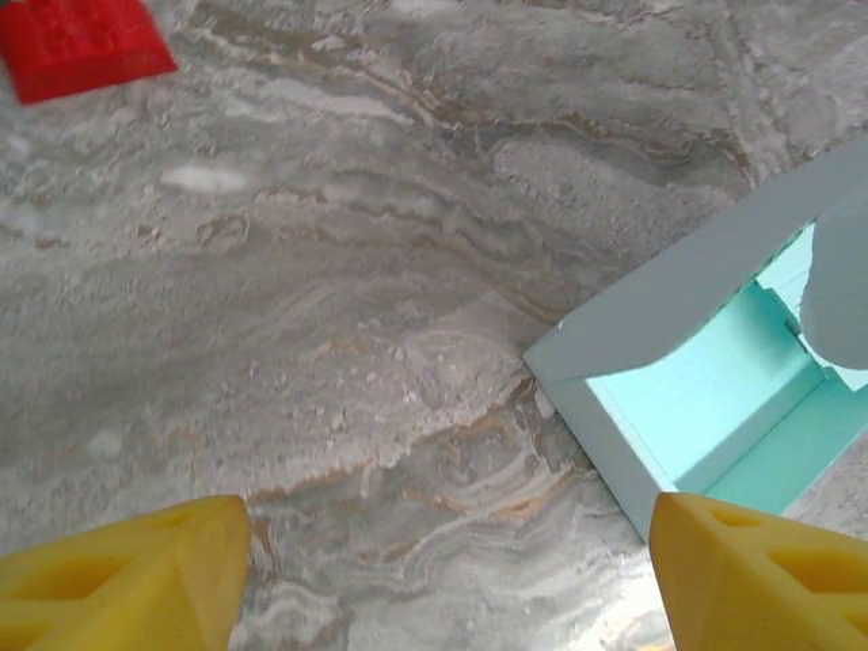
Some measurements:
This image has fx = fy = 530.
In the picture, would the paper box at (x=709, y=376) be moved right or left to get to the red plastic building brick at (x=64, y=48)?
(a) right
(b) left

b

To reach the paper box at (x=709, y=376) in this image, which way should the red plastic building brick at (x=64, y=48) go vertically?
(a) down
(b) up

a

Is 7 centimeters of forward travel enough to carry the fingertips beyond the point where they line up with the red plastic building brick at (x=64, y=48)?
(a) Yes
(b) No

b

